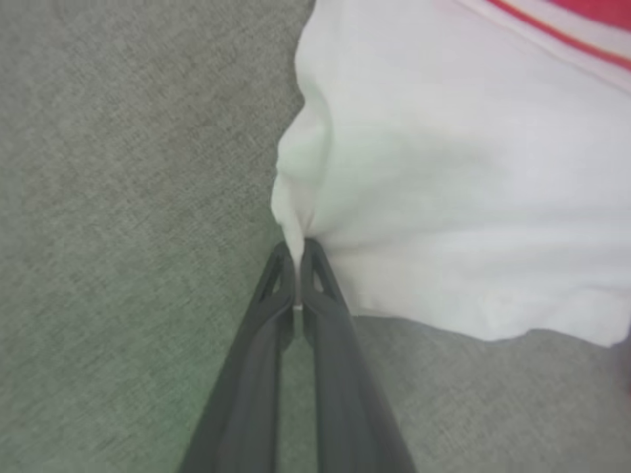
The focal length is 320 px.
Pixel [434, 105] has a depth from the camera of 4.0 in.
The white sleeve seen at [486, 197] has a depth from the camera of 4.1 in.
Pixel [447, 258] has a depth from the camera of 4.2 in.
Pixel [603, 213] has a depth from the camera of 4.2 in.
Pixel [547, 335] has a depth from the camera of 4.5 in.
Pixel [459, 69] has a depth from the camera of 4.1 in.
